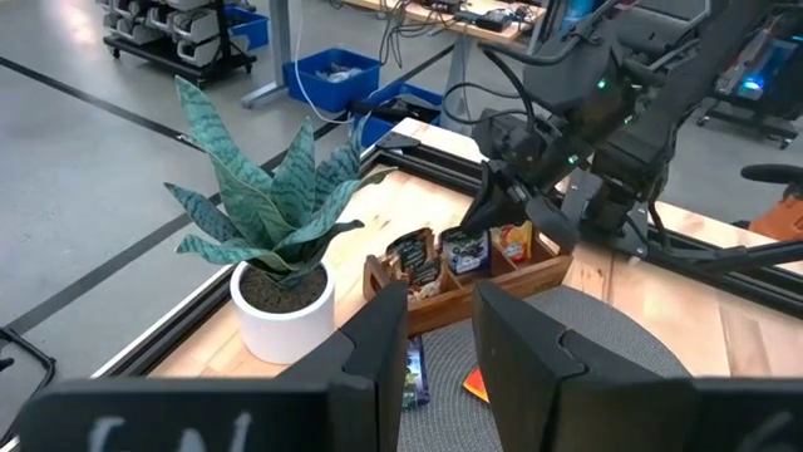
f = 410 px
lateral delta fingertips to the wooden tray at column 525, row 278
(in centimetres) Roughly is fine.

Right 13 cm

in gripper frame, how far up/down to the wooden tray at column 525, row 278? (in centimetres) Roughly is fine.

Down 16 cm

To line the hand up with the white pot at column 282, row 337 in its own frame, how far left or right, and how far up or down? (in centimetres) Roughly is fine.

Left 12 cm / down 16 cm

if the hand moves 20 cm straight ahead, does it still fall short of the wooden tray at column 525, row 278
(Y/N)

Y

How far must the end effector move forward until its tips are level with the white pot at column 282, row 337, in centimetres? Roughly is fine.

Approximately 21 cm

